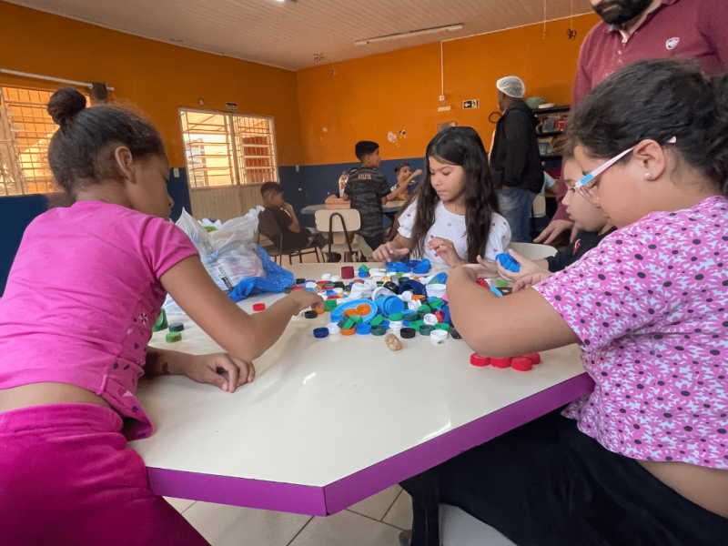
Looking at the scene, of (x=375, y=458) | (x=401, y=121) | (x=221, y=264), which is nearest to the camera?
(x=375, y=458)

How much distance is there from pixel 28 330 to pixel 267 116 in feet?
24.0

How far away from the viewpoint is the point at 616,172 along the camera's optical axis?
2.38ft

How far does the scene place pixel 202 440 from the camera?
638 millimetres

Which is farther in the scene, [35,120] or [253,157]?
[253,157]

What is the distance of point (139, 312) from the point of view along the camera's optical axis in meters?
0.80

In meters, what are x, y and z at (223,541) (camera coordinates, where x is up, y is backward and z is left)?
(-0.81, -1.35, 0.42)

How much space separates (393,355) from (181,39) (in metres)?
6.42

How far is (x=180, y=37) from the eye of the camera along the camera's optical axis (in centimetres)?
579

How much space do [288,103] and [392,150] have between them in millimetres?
2119

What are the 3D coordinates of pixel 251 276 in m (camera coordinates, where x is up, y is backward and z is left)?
(-0.01, -1.43, 0.36)

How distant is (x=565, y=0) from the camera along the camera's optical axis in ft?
16.9

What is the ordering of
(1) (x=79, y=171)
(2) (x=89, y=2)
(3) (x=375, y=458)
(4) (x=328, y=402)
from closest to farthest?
(3) (x=375, y=458) → (4) (x=328, y=402) → (1) (x=79, y=171) → (2) (x=89, y=2)

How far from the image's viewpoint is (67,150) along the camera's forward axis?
0.88 metres

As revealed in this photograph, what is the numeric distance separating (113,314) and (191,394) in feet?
0.62

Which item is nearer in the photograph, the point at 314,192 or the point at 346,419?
the point at 346,419

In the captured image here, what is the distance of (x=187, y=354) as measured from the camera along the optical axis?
0.88 m

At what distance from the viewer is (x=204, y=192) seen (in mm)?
6461

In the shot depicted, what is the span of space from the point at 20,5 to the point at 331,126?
4.35 meters

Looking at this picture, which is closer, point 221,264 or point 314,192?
point 221,264

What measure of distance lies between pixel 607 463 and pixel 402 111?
6863mm

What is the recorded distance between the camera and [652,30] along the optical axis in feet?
4.93

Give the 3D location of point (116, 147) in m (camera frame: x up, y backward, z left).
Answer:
(0.25, -0.90, 0.50)
